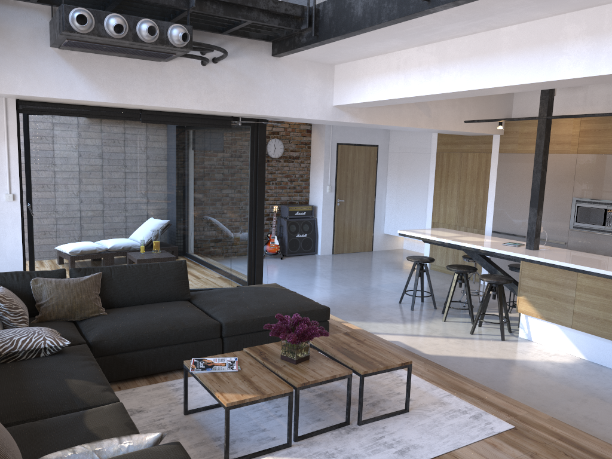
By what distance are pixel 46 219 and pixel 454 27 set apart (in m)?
4.53

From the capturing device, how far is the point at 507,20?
154 inches

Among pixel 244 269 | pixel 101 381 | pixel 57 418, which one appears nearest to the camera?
pixel 57 418

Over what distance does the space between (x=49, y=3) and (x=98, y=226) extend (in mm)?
2377

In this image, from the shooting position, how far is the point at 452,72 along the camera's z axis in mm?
4551

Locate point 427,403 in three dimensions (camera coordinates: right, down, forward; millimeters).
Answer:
(817, 1117, 3578)

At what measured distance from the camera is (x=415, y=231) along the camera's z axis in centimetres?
702

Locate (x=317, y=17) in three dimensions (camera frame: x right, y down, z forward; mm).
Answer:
(105, -1986, 4783)

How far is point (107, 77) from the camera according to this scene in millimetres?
4749

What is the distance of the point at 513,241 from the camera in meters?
6.40

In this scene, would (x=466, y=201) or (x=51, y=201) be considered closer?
(x=51, y=201)

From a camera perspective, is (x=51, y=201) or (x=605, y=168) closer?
(x=51, y=201)

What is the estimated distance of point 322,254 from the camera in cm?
1012

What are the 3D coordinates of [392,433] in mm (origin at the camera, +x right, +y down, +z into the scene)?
(520, 1168, 3168)

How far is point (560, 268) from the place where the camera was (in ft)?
16.9

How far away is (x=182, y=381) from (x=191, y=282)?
8.49 feet

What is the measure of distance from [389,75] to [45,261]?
13.7 ft

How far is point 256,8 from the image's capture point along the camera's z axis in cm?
464

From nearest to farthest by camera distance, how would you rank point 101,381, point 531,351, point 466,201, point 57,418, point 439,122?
point 57,418 < point 101,381 < point 531,351 < point 439,122 < point 466,201

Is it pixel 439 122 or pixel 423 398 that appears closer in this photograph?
pixel 423 398

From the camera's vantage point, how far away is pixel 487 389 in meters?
4.08

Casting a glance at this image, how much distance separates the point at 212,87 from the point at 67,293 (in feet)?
8.12

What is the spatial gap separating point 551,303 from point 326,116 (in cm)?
310
